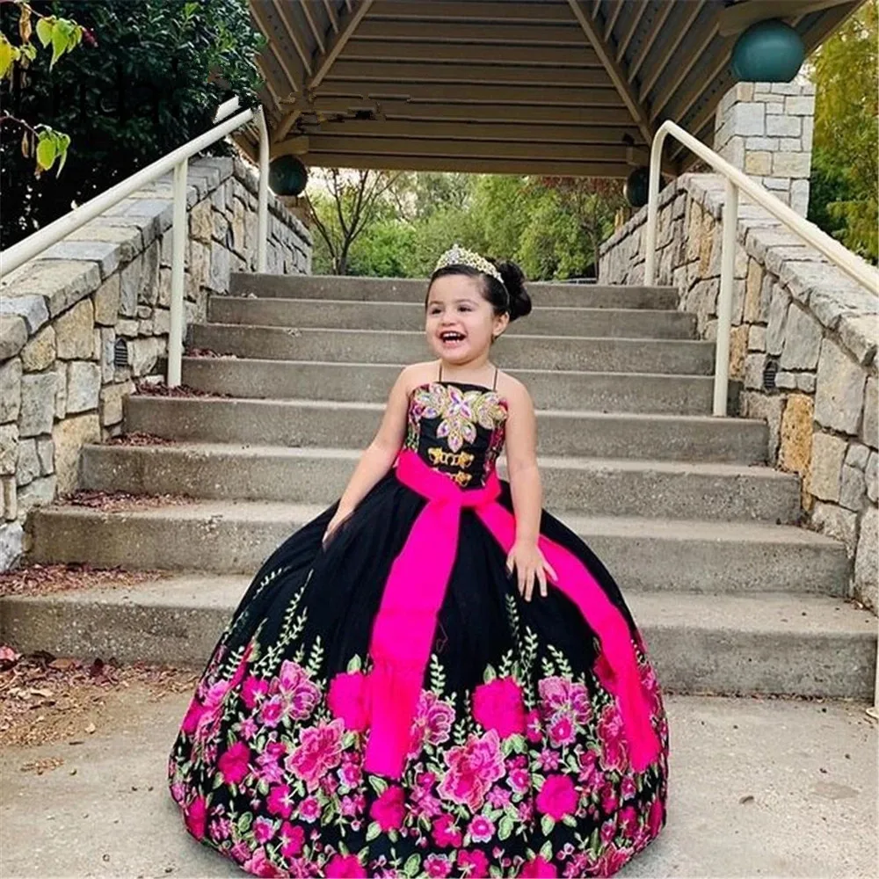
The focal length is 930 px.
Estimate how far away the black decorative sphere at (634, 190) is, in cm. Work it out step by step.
Edges: (637, 167), (636, 208)
Actual size ≈ 35.1 cm
Size in the image = √((637 − 636)² + (208 − 167)²) = 41 px
Depth = focal length × actual size ÷ size in the image = 930 × 35.1 ÷ 41 = 796.2 cm
